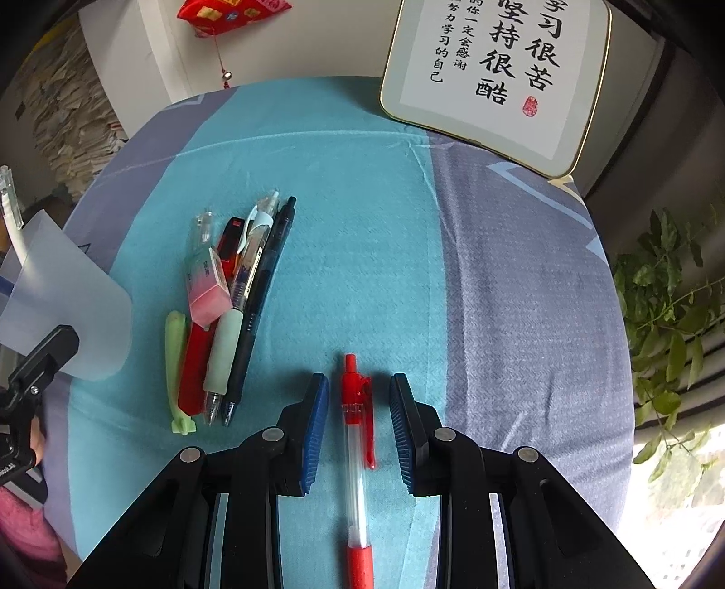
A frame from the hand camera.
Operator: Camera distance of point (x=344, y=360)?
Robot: 13.3 centimetres or so.
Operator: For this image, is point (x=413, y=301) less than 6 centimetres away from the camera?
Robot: no
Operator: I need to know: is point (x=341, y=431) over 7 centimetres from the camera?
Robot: yes
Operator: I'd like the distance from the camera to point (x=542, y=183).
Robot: Somewhere near 19.1 centimetres.
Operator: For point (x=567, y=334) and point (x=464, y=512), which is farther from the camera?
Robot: I think point (x=567, y=334).
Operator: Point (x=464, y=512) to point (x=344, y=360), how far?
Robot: Approximately 9.3 centimetres.
